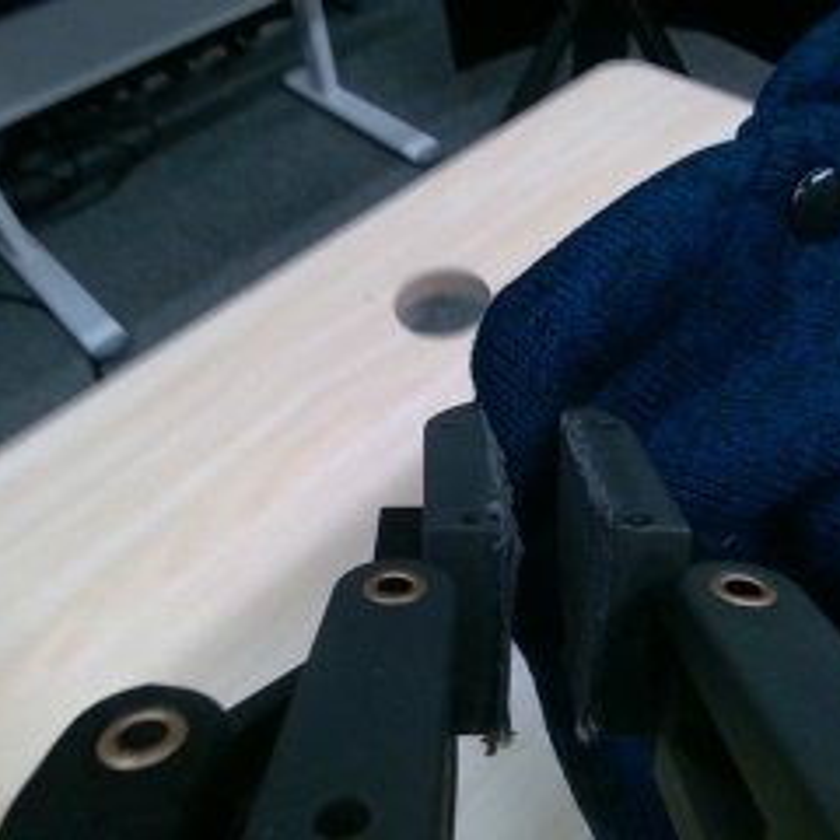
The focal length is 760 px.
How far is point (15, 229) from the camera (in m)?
1.65
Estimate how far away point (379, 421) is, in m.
0.34
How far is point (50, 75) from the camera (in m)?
1.52
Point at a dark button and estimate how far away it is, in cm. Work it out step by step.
Position in the image: (820, 201)
Endpoints: (822, 169), (822, 239)
Apparent span = 239 − 169 = 70 px
Real span ≈ 1.0 cm
Distance = focal length × real span / apparent span = 760 × 1.0 / 70 = 10.9 cm
